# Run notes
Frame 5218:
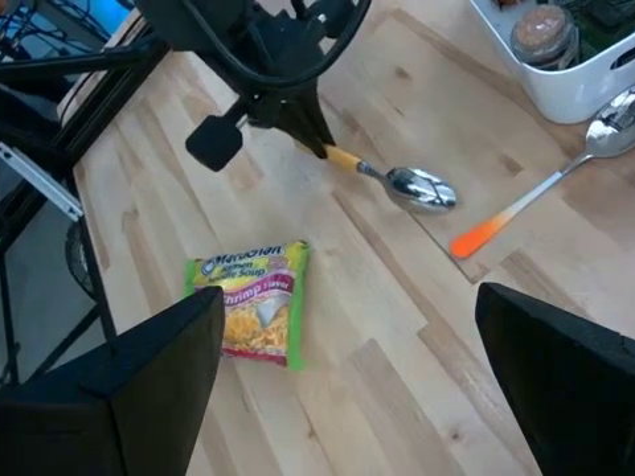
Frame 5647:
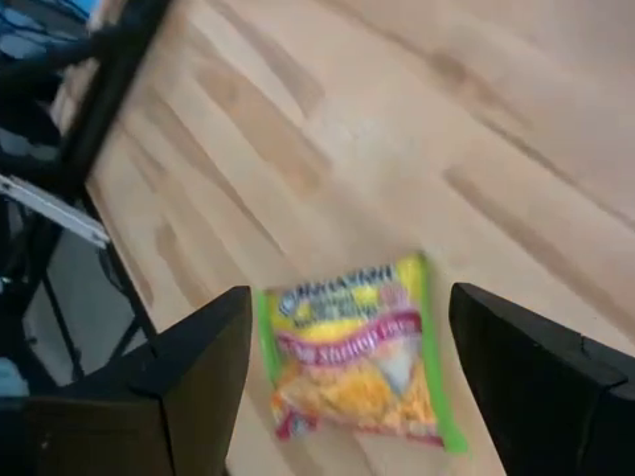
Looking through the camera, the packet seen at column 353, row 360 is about 26.4 cm away.
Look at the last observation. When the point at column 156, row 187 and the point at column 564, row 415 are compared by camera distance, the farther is the point at column 156, row 187.
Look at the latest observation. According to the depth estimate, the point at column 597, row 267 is 23.2 cm from the camera.
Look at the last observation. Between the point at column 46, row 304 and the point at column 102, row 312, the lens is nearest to the point at column 102, row 312.
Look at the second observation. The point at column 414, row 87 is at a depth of 30.6 cm.
